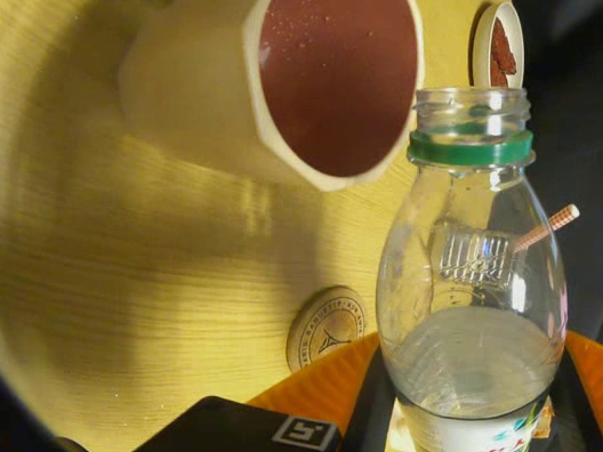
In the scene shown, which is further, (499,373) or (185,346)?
(185,346)

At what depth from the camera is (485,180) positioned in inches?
3.20

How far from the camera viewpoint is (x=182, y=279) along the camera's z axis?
0.210 meters

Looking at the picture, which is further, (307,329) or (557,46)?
(557,46)

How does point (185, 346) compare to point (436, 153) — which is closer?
point (436, 153)

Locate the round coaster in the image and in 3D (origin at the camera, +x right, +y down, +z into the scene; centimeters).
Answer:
(326, 327), at (1.4, 9.4, 30.0)

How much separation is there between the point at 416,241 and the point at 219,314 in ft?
0.574

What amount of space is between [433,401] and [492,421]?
0.82 inches

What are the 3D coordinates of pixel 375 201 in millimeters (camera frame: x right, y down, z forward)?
(70, -27, 352)

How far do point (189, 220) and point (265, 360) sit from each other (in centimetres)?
12.6

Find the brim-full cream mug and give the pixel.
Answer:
(272, 66)

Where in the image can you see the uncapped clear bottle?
(472, 290)

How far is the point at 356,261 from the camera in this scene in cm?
33.9

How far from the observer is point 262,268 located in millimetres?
258

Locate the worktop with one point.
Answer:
(78, 267)

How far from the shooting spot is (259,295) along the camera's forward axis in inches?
10.17

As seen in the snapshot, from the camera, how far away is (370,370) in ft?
0.386

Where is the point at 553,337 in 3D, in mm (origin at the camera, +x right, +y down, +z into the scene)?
(66, 40, 85)

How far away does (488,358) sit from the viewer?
88 millimetres

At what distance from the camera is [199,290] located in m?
0.221
